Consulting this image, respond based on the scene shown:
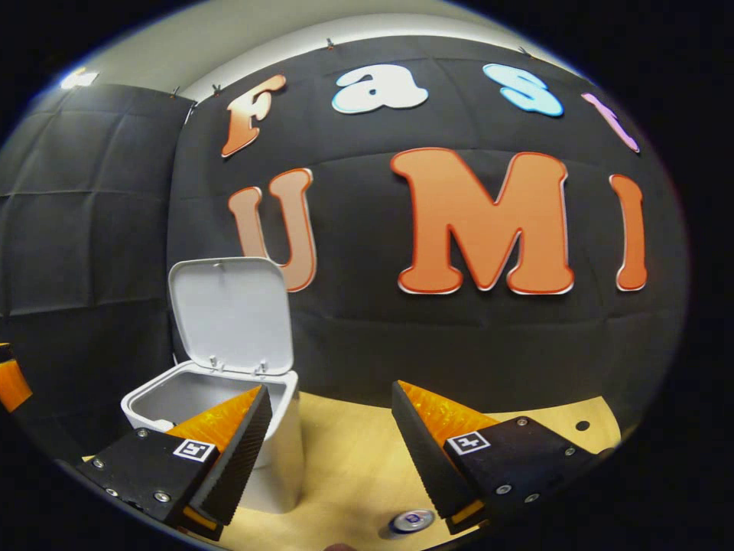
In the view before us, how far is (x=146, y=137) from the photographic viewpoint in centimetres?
49.3

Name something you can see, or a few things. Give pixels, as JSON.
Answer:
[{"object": "can", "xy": [412, 520]}, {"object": "bin", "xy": [280, 454]}]

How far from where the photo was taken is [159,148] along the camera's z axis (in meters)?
0.518

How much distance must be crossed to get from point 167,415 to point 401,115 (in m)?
0.771

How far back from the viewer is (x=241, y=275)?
0.957 ft

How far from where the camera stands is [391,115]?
1.449ft

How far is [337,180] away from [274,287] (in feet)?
1.091

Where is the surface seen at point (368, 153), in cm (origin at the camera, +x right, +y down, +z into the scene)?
(1.6, -29.9, 47.2)

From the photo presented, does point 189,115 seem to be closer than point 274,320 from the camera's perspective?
No

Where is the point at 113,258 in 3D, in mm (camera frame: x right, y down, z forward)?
(-817, -77, 470)

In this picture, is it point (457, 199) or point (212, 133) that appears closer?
point (457, 199)

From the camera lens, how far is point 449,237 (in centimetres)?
45.1

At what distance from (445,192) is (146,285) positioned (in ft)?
2.754

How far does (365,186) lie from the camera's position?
48.7cm

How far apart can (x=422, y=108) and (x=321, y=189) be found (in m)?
0.330

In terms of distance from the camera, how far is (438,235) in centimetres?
45.5

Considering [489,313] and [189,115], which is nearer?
[489,313]

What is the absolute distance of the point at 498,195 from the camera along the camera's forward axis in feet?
1.318
